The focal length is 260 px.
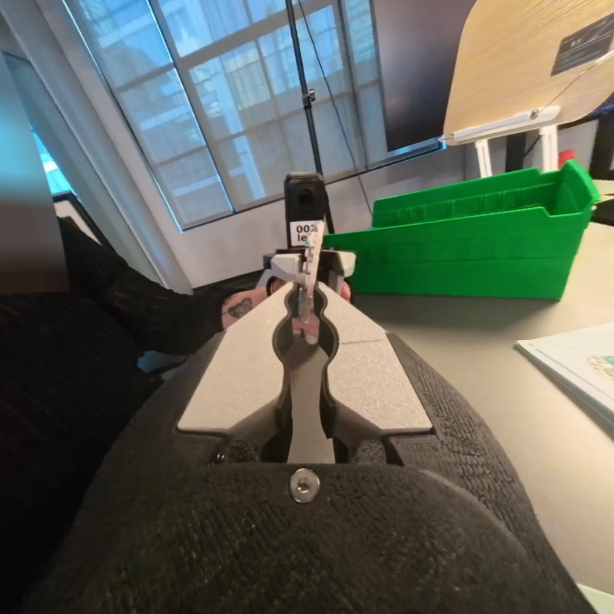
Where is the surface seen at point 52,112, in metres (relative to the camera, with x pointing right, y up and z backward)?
(-2.206, 1.688, -2.234)

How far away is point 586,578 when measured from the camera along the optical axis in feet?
0.372

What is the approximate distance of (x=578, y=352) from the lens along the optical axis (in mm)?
205

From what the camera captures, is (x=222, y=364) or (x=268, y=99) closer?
(x=222, y=364)

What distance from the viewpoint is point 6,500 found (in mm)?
196

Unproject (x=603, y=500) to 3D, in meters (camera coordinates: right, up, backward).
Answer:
(0.153, -0.100, -0.133)

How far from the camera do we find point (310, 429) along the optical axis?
22.1 cm

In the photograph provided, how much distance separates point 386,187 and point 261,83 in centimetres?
153.4

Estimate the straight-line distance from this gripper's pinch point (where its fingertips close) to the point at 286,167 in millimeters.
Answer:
2953

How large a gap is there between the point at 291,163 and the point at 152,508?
10.043 feet

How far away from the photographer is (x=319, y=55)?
89.28 inches

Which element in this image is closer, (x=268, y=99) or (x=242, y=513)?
(x=242, y=513)

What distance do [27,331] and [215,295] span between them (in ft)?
0.660

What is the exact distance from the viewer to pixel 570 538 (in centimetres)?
12.5

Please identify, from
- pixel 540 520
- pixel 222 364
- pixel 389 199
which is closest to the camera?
pixel 222 364

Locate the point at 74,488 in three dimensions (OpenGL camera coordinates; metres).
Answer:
(-0.214, -0.167, -0.237)

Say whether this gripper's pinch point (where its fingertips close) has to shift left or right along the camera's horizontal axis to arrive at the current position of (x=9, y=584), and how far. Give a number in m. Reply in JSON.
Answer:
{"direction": "left", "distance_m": 0.225}

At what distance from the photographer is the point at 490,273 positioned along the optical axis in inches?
11.33

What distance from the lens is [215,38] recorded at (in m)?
2.269

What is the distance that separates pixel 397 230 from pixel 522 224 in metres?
0.116

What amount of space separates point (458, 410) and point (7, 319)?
1.149 ft

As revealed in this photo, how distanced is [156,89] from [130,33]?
0.405 metres

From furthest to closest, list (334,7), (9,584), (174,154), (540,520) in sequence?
(174,154) > (334,7) > (9,584) > (540,520)

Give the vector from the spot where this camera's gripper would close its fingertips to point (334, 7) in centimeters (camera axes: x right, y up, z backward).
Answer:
(22.5, 245.1, -196.7)

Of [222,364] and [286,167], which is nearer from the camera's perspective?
[222,364]

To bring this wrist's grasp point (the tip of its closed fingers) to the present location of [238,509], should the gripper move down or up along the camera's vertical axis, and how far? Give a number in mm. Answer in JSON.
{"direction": "down", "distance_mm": 50}

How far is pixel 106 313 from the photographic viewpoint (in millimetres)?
354
